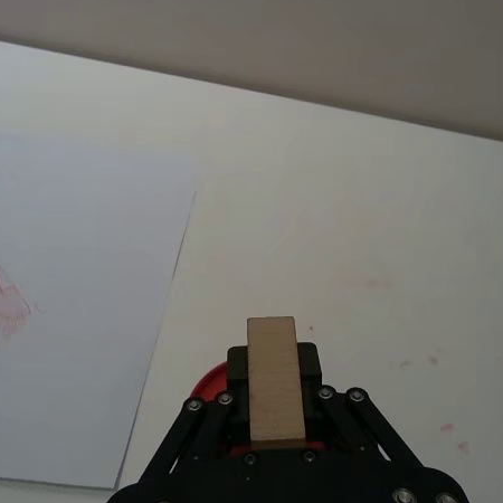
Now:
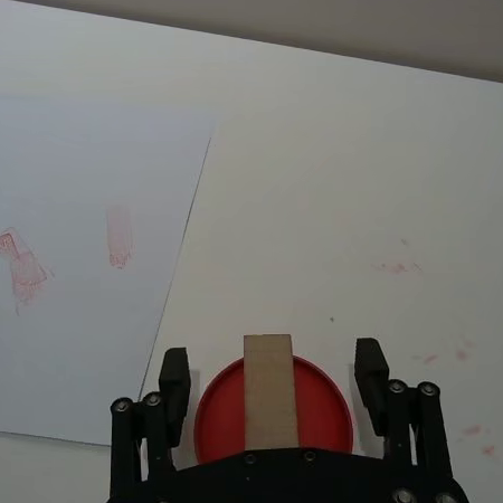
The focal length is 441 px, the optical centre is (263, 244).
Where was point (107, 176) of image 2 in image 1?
[89, 212]
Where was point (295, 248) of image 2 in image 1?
[272, 273]
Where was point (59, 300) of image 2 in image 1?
[44, 329]
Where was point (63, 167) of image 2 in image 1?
[44, 205]
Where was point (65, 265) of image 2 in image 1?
[49, 296]
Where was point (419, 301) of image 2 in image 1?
[389, 316]
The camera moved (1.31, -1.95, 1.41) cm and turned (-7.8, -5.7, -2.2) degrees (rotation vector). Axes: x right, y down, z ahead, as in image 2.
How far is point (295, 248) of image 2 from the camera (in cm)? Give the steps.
In image 1: (272, 273)
Lens distortion: small
With the camera's turn undone = (272, 273) rotated by (7.8, 5.7, 2.2) degrees = (316, 214)
Disparity in y = 214 − 248 = -34 px
Pixels from centre = 214 − 244 = -30 px
Depth = (focal length × move down − pixels from centre × move ahead) ÷ disparity = (441 × (-1.95) − (-30) × 1.41) ÷ (-34) = (-859.95 − (-42.3)) ÷ (-34) = -817.65 ÷ (-34) = 24.0 cm
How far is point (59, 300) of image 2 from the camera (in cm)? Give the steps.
In image 1: (44, 329)
Lens distortion: small
With the camera's turn undone = (44, 329) rotated by (7.8, 5.7, 2.2) degrees = (97, 259)
Disparity in y = 259 − 300 = -41 px
Pixels from centre = 259 − 244 = 15 px
Depth = (focal length × move down − pixels from centre × move ahead) ÷ disparity = (441 × (-1.95) − 15 × 1.41) ÷ (-41) = (-859.95 − 21.15) ÷ (-41) = -881.1 ÷ (-41) = 21.5 cm
